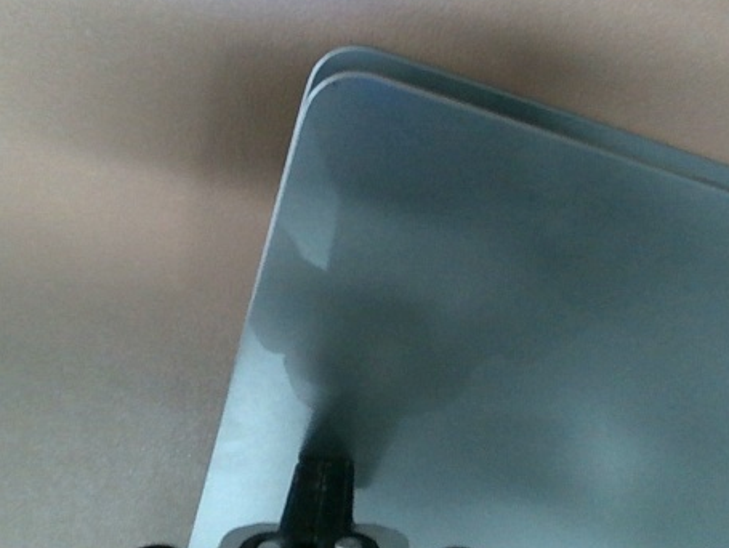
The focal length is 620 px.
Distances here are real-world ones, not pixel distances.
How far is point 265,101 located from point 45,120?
4.7cm

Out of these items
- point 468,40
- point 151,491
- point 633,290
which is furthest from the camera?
point 151,491

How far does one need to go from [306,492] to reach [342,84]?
0.09m

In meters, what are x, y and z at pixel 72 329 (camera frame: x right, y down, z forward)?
(-0.074, 0.014, 0.157)

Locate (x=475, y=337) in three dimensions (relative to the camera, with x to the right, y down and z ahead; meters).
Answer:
(0.027, 0.015, 0.153)

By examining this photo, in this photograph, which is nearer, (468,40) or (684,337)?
(468,40)

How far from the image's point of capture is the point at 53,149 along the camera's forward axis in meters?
0.13

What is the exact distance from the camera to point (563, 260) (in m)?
0.14

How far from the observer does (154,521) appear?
7.51 inches

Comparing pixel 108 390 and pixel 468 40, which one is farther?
pixel 108 390

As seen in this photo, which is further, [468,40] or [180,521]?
[180,521]

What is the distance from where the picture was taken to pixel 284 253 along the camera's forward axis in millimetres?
143

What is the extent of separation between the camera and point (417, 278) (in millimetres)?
146

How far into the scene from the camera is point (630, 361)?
0.512ft

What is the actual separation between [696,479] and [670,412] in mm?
28

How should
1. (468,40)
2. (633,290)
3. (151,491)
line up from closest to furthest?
(468,40) < (633,290) < (151,491)

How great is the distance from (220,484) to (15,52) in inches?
4.77

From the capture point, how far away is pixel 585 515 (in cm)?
18.1

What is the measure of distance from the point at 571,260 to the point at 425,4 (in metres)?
0.07

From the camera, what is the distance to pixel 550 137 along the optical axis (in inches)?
5.14

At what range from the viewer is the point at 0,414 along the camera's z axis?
169mm

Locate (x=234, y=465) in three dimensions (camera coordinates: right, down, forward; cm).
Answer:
(-3.6, 5.3, 17.3)
